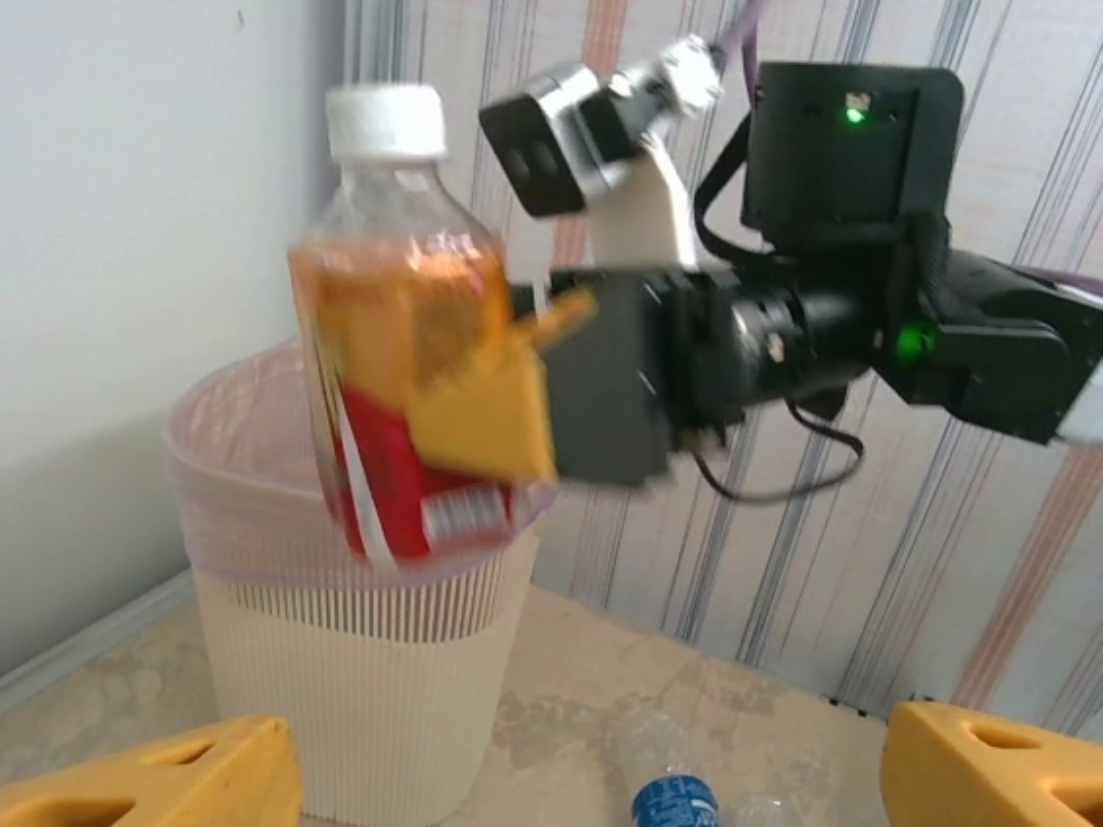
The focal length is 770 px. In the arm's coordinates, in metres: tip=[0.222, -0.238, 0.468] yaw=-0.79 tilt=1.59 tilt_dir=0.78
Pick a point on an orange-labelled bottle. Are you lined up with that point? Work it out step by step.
Orange-labelled bottle: pixel (394, 331)
Spot straight below the gripper: below the image
Offset right in the image ~ -0.052 m
Offset up in the image ~ 0.128 m
Image right, in the arm's axes = (cos(yaw), sin(yaw)) = (cos(-0.79), sin(-0.79)) = (0.704, -0.710)
Image up, in the arm's axes = (-sin(yaw), cos(yaw)) = (0.710, 0.704)
Move = offset right * image right + offset up * image up = -0.052 * (0.704, -0.710) + 0.128 * (0.710, 0.704) = (0.054, 0.127) m
Goal = tip + move = (0.222, -0.238) + (0.054, 0.127) = (0.276, -0.111) m
Distance to move = sqrt(0.054**2 + 0.127**2) = 0.138 m
Lined up (within 0.02 m)? 0.138 >= 0.02, so no
